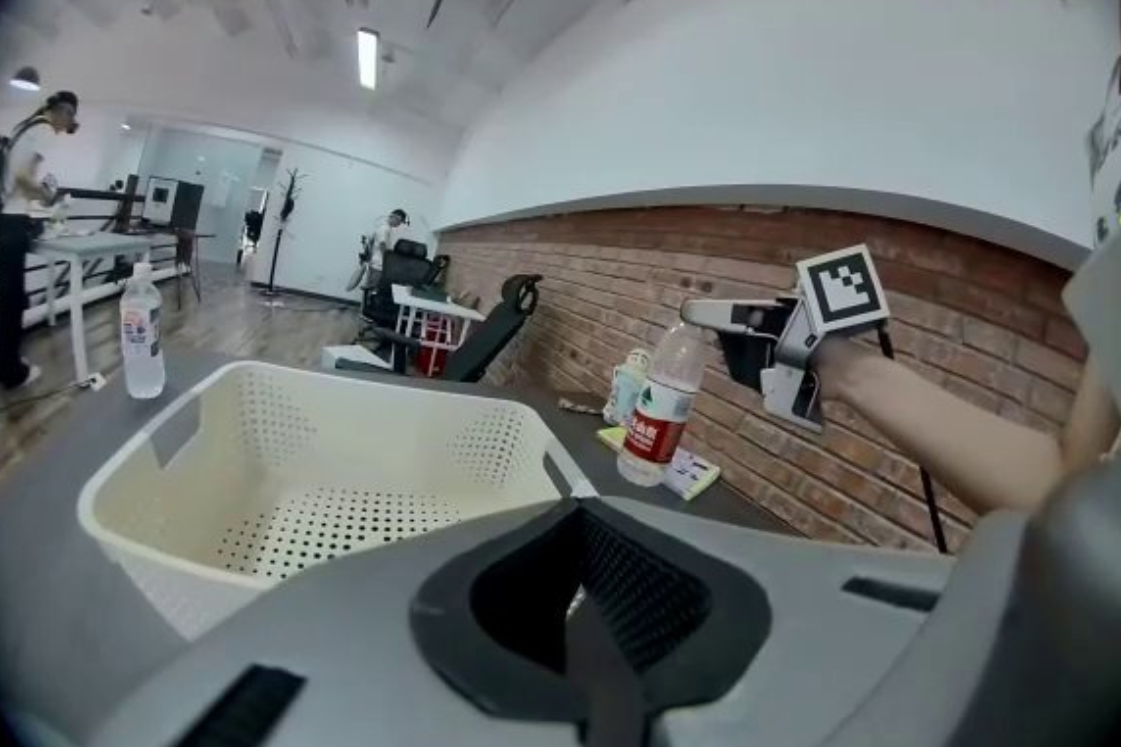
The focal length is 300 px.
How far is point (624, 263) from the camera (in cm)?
103.3
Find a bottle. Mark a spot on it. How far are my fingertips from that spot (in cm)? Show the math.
Where the fingertips would meet: at (593, 490), depth ~ 11.0 cm
Bottle: at (677, 369), depth ~ 31.2 cm
Ahead = object depth - fingertip depth = 31.2 - 11.0 = 20.2 cm
Right of the fingertips ~ 10.4 cm
Down from the fingertips ~ -3.6 cm
Distance = sqrt(ahead**2 + right**2 + down**2) = sqrt(20.2**2 + 10.4**2 + (-3.6)**2) = 23.0 cm
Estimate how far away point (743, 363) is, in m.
0.30
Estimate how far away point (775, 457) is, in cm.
57.2
